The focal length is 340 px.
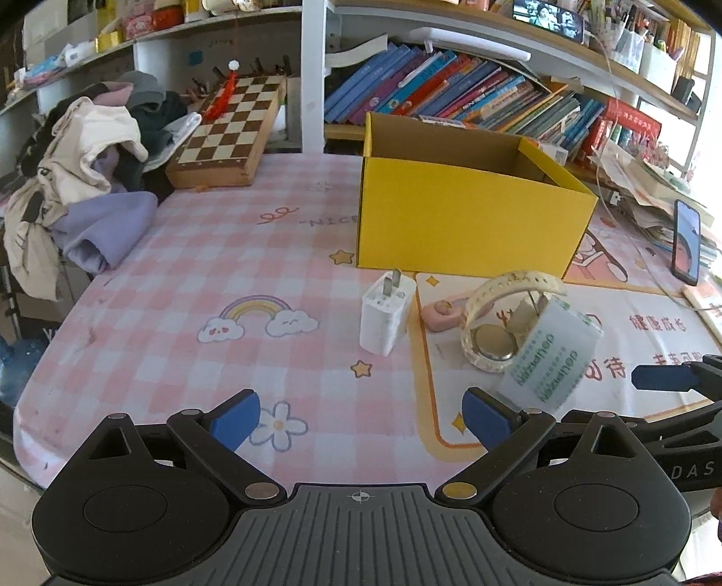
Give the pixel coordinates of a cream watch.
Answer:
[497, 325]

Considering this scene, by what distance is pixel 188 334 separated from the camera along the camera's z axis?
262 millimetres

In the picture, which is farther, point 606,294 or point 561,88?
point 561,88

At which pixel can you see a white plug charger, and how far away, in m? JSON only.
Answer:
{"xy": [386, 316], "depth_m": 0.230}

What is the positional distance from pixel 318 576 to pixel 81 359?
1.033 ft

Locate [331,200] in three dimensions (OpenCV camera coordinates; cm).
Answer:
(-4.2, -15.2, 44.6)

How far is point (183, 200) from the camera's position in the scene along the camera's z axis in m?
0.44

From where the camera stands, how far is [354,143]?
0.62m

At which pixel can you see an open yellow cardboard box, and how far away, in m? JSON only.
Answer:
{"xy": [469, 221], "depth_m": 0.293}

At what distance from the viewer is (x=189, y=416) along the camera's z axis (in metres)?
0.09

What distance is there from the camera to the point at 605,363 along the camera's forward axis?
26.4 centimetres

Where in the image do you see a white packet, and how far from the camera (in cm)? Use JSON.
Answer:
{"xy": [548, 359], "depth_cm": 18.0}

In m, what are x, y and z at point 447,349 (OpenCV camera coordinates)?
(0.070, 0.032, 0.269)

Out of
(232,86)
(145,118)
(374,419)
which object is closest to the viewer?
(374,419)

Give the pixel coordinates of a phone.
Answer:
[687, 241]

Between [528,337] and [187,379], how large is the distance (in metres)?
0.24

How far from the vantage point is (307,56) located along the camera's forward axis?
45.4cm

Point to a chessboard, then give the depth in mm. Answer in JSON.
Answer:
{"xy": [226, 135], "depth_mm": 456}

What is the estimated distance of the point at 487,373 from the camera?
0.25 metres

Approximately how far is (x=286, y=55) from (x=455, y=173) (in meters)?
0.69

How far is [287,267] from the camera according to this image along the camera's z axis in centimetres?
33.4

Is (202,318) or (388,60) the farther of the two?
(388,60)

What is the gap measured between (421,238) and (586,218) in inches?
6.98
